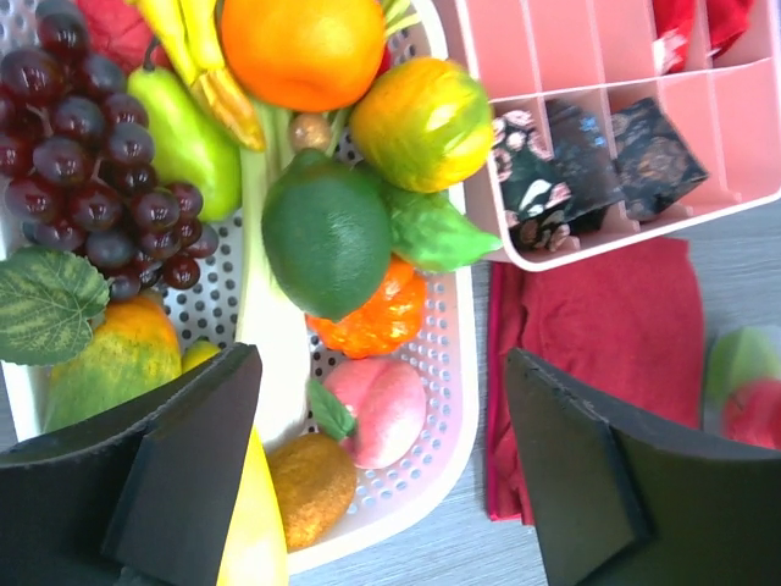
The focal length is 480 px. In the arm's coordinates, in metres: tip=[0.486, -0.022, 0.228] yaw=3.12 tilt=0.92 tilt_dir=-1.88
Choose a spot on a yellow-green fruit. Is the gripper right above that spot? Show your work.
Yellow-green fruit: at (421, 127)
Where the gripper would land: (296, 324)
Offset right in the picture ≈ 0.038 m
Offset up in the picture ≈ 0.093 m
Picture right, in the arm's axes = (cos(yaw), sin(yaw)) = (cos(3.12), sin(3.12)) = (-1.000, 0.022)
Picture up, in the arm's axes = (-sin(yaw), cos(yaw)) = (-0.022, -1.000)
Move = offset right × picture right + offset up × picture up = 0.038 × (-1.000, 0.022) + 0.093 × (-0.022, -1.000) = (-0.040, -0.092) m
Target = tip + move = (0.486, -0.022) + (-0.040, -0.092) = (0.446, -0.114) m
Length of the move = √((-0.040)² + (-0.092)²) = 0.100 m
Lined up (within 0.02 m)? 0.100 ≥ 0.02, so no
